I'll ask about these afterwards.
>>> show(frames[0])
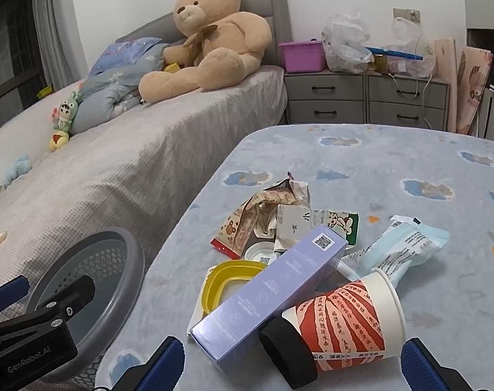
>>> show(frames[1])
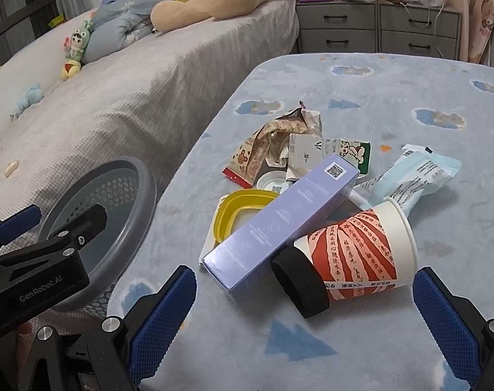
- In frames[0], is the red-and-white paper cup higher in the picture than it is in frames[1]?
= no
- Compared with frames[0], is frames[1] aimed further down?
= yes
